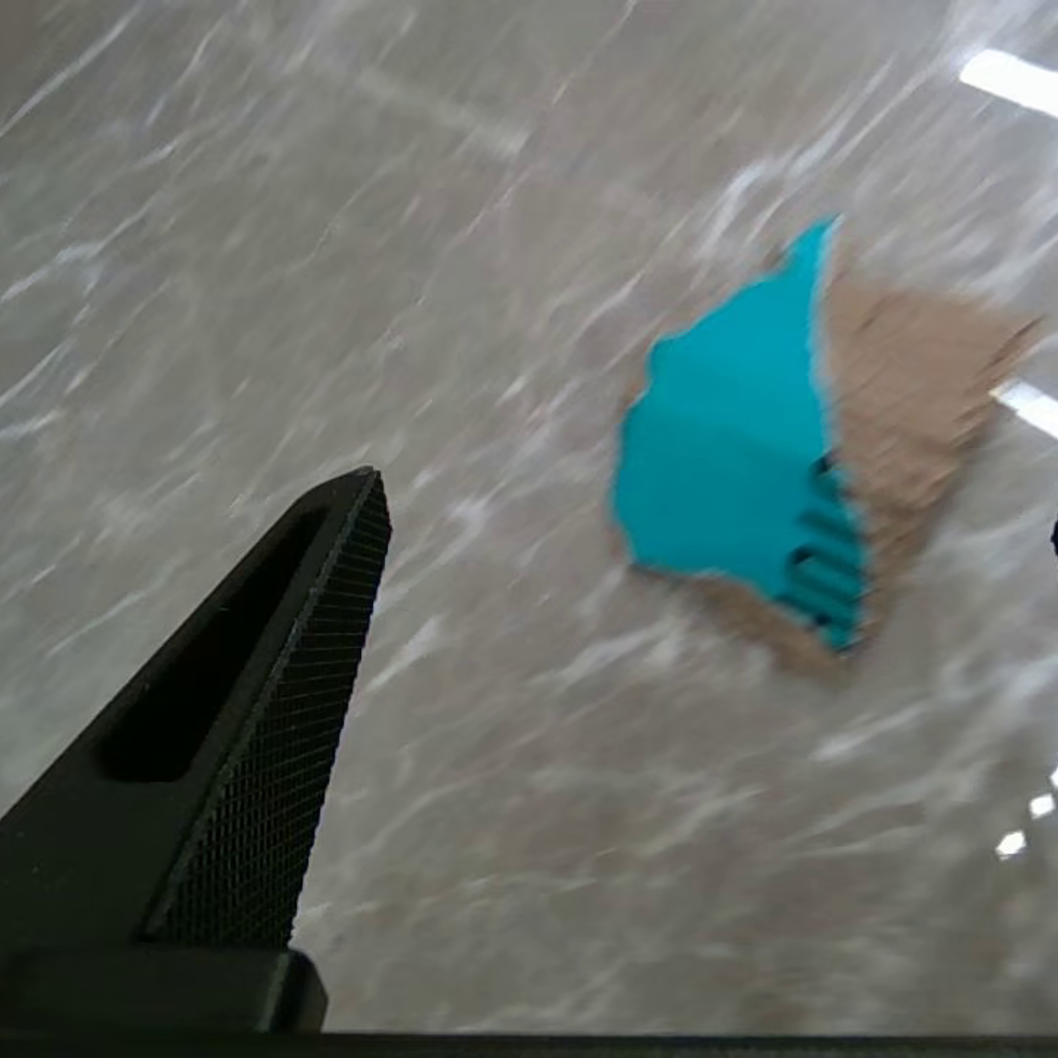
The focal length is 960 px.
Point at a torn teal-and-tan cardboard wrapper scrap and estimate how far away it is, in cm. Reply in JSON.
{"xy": [803, 420], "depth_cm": 24.0}
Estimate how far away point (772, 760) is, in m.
0.212
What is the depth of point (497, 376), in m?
0.281
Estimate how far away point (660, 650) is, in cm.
23.1
